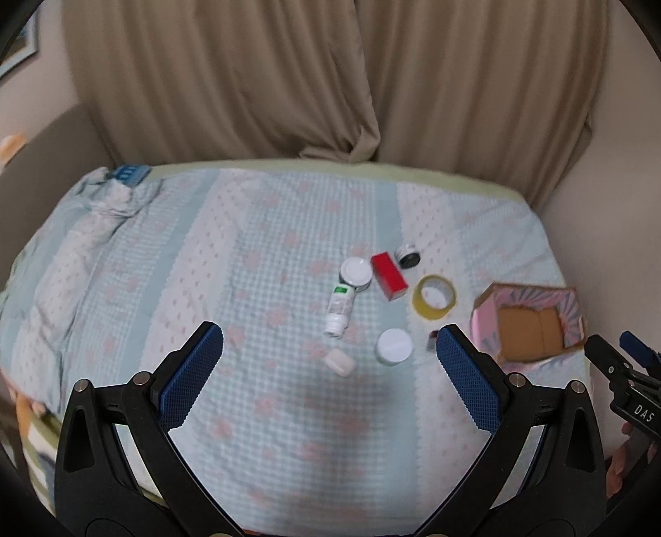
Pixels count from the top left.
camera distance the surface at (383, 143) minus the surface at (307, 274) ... 253 mm.
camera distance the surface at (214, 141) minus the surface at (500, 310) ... 295 mm.
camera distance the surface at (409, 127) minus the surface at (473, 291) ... 218 mm.
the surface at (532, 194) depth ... 840 mm.
